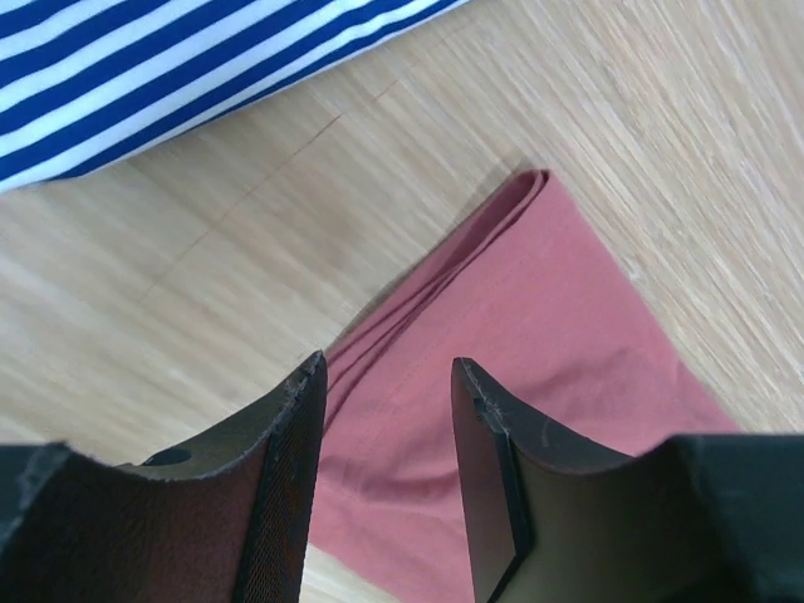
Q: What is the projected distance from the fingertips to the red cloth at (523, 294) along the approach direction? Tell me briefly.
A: Still 0.066 m.
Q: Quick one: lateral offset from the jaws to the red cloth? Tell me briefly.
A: 0.059 m right to line up with the red cloth.
